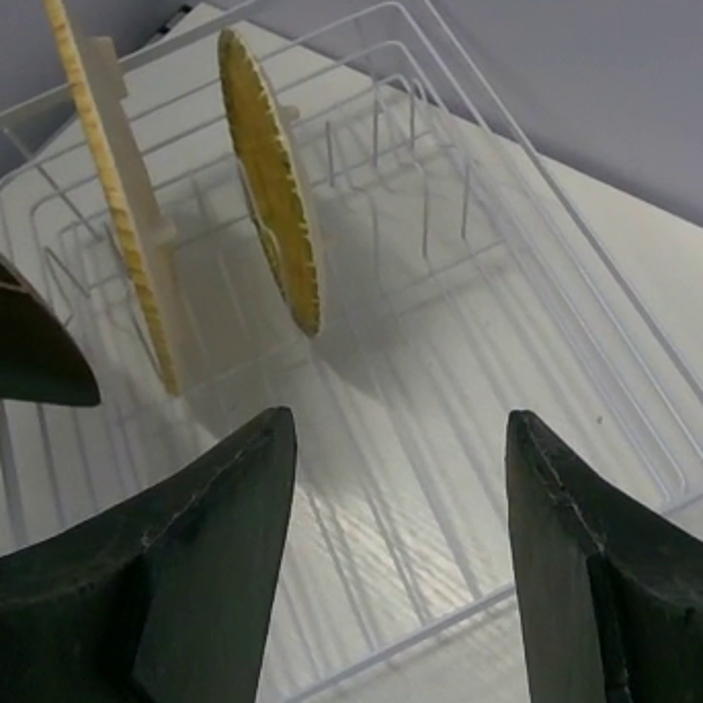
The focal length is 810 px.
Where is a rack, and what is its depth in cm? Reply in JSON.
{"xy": [480, 306], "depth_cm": 51.0}
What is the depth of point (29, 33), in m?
0.642
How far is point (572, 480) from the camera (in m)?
0.106
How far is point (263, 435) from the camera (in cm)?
12.6
